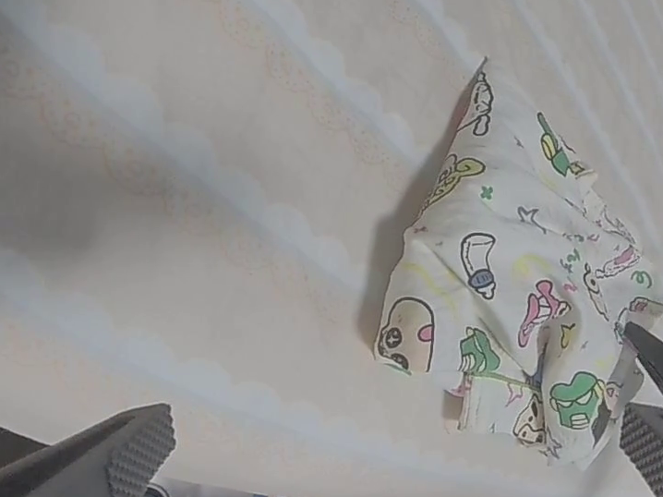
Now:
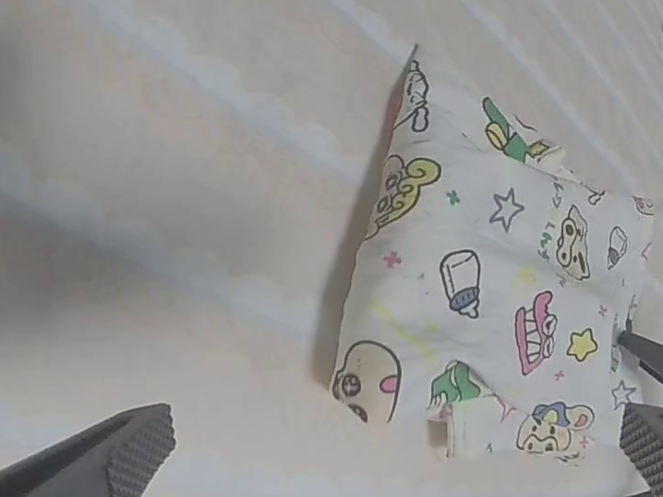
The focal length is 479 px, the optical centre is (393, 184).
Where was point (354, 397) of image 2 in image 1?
[395, 348]
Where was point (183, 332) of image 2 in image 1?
[265, 275]
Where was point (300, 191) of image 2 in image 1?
[377, 170]
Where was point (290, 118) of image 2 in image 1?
[378, 105]
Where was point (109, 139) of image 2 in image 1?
[231, 97]
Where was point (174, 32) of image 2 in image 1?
[295, 13]
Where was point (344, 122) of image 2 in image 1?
[420, 116]
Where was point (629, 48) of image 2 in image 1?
out of view
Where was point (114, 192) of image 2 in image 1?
[229, 144]
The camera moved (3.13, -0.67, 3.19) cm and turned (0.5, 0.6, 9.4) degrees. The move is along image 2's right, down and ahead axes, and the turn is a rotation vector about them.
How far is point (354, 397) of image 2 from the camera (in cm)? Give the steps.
In image 1: (395, 348)
Lens distortion: too large to triangulate
Depth ≈ 19.1 cm
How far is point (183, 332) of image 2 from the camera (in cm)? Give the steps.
In image 1: (265, 275)
Lens distortion: too large to triangulate
Depth ≈ 17.6 cm
